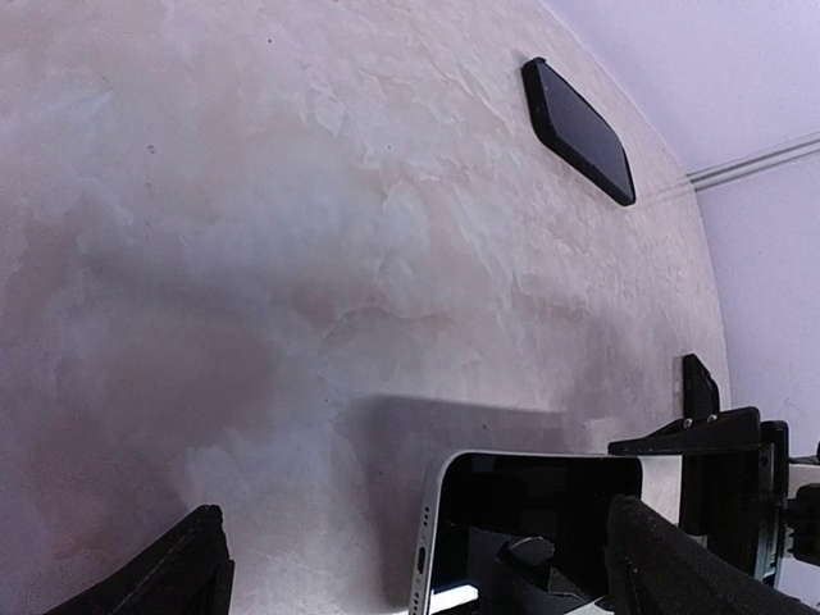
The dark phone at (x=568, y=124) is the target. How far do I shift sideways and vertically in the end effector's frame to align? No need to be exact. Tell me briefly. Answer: Move 4 inches to the right and 3 inches up.
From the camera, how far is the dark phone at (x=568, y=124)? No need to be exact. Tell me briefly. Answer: That's 11 inches.
